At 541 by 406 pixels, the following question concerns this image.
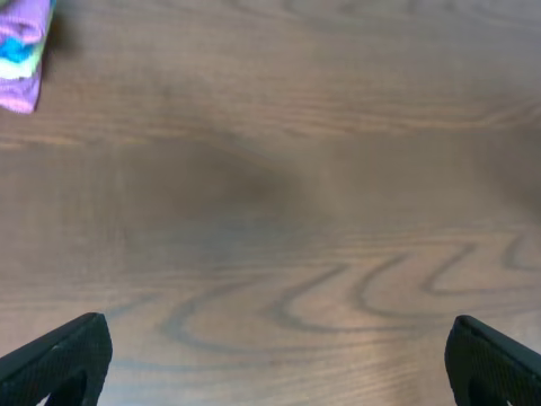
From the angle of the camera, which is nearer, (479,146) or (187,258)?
(187,258)

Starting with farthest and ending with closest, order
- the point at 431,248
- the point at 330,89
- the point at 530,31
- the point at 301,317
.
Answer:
the point at 530,31, the point at 330,89, the point at 431,248, the point at 301,317

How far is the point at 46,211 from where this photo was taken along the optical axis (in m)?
0.385

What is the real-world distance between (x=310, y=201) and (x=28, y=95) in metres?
0.349

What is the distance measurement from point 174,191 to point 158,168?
0.034 m

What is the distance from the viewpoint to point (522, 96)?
2.107 feet

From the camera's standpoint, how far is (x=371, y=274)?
442mm

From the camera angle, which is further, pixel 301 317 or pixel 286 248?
pixel 286 248

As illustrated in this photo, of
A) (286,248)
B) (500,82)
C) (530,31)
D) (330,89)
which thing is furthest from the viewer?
(530,31)

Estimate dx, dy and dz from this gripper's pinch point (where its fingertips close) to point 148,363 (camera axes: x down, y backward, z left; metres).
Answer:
(0.121, -0.257, 0.118)

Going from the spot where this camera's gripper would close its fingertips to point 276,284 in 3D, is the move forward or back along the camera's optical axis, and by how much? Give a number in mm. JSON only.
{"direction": "forward", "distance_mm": 315}

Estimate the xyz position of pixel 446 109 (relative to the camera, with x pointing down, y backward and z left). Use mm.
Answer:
(-150, -584, -285)

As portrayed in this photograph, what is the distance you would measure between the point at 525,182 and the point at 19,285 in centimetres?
68.4

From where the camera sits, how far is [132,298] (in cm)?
37.1

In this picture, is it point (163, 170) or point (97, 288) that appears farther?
point (163, 170)

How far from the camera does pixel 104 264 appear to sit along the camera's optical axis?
377mm

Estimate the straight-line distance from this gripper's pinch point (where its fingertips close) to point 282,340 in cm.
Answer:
31.5

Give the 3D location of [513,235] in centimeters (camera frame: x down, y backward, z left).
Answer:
(4.6, -51.6, -34.9)

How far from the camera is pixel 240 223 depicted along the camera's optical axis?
428mm

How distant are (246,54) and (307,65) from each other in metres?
0.092

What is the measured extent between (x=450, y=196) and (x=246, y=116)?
0.309 meters

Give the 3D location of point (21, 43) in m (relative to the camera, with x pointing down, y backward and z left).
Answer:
(-0.164, -0.377, 0.256)

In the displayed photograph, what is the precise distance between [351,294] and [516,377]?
14.53 inches

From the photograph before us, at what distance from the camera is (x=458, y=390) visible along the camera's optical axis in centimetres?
8.9

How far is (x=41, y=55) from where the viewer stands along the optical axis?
1.374ft

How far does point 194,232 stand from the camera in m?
0.411

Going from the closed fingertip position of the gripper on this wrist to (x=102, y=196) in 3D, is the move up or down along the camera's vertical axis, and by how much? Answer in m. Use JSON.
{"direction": "up", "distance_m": 0.041}
